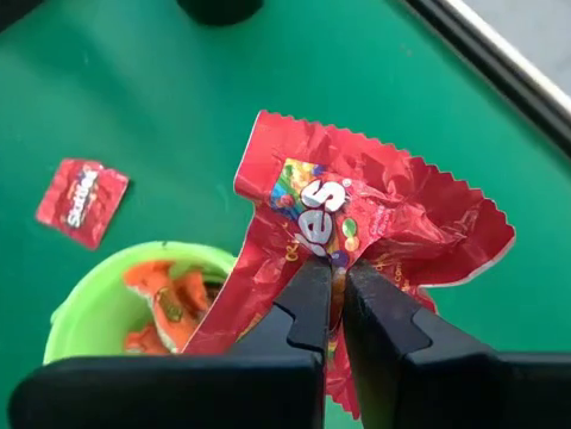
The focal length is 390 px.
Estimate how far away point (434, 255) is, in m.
0.11
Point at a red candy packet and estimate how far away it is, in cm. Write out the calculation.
Pixel: (88, 186)
Endpoints: (65, 232), (100, 163)
Size in pixels = √((100 - 65)² + (232 - 163)²) = 77 px
True size ≈ 7.8 cm
Depth = focal length · true size / size in pixels = 390 · 7.8 / 77 = 39.5 cm
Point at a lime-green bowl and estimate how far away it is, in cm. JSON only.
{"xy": [101, 311], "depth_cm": 27.6}
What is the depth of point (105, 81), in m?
0.43
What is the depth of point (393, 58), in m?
0.39
